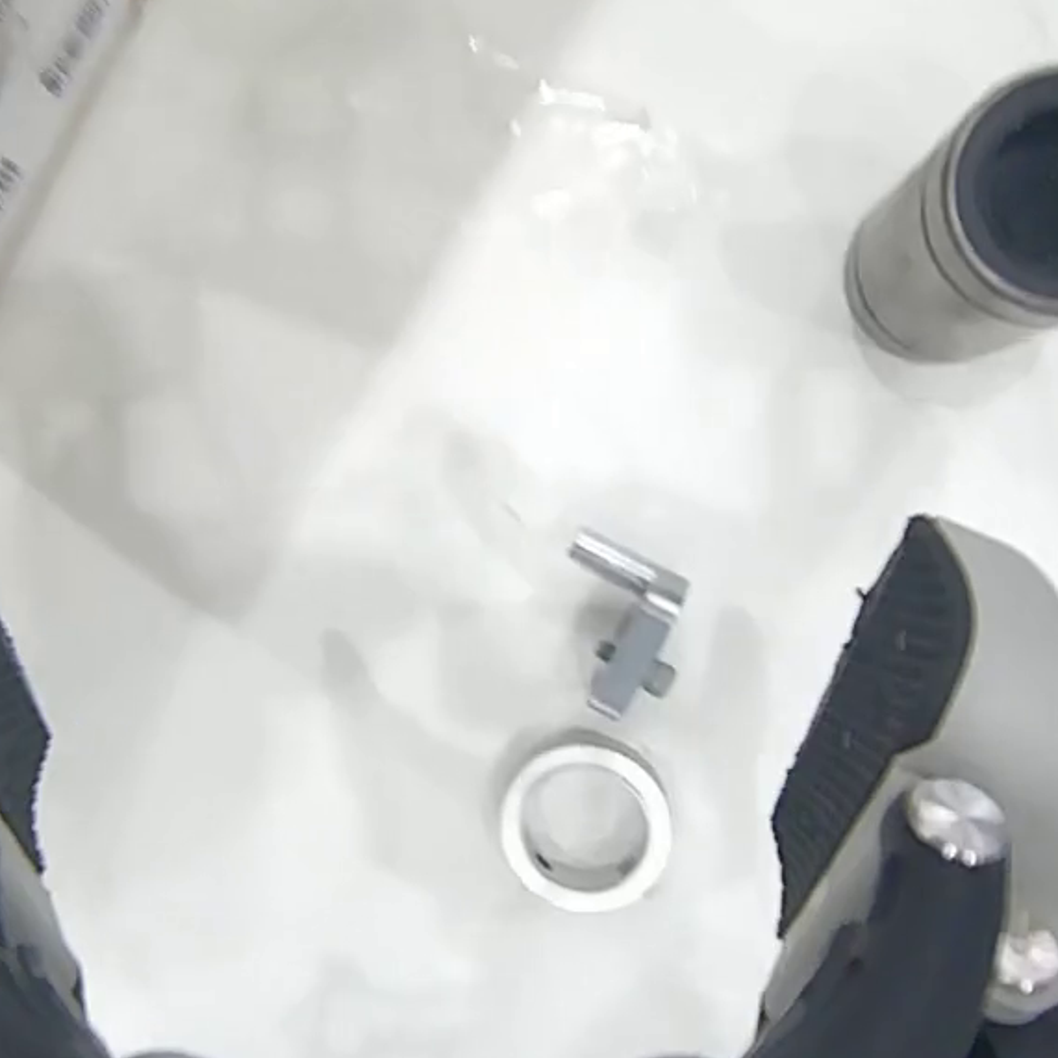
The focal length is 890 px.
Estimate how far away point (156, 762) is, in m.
0.28
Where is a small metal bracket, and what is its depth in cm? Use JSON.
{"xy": [634, 667], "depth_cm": 23.9}
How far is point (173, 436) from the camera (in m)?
0.28
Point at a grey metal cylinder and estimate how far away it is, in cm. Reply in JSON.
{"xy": [1055, 206], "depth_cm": 18.2}
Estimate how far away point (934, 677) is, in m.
0.09
